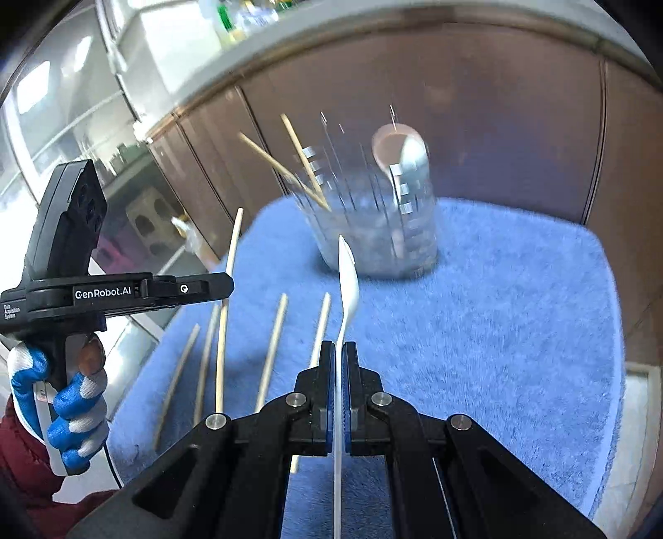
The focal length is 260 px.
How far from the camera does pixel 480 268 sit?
260 mm

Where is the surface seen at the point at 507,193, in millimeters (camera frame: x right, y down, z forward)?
(257, -135, 308)

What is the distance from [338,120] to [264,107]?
0.148m

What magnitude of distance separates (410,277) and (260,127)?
39.4cm

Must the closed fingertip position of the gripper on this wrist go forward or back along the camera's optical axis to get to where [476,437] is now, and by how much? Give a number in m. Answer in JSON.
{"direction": "back", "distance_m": 0.068}

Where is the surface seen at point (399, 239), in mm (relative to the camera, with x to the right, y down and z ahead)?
(66, -45, 263)

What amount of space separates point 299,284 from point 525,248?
29.7cm

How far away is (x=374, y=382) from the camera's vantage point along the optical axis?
0.094 meters

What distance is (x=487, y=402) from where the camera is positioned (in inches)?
6.72

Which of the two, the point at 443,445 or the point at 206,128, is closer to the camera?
the point at 443,445

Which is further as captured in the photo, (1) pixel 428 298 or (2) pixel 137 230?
(2) pixel 137 230

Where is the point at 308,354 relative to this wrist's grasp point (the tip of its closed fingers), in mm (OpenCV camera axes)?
(-31, 38, 126)

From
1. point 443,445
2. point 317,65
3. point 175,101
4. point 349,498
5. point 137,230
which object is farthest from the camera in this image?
point 137,230

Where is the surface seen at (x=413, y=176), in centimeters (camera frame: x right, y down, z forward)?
(7.2, -10.0, 22.0)

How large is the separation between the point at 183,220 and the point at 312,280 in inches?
35.81

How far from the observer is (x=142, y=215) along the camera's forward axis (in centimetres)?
153.9

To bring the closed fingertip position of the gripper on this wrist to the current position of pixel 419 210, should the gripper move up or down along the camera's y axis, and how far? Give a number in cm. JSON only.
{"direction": "up", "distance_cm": 11.0}

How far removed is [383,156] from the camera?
0.227 m

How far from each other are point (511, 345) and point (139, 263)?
2.316 meters

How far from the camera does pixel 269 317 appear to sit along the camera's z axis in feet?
0.999

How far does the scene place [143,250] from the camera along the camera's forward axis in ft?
5.364

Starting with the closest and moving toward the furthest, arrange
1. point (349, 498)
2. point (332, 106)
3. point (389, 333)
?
point (349, 498) → point (389, 333) → point (332, 106)

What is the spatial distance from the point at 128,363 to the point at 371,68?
1360mm

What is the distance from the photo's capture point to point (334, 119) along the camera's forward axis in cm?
34.6

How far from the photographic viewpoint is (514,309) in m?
0.215

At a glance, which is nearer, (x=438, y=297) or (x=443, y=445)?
(x=443, y=445)

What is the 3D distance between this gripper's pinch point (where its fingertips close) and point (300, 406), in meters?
0.052
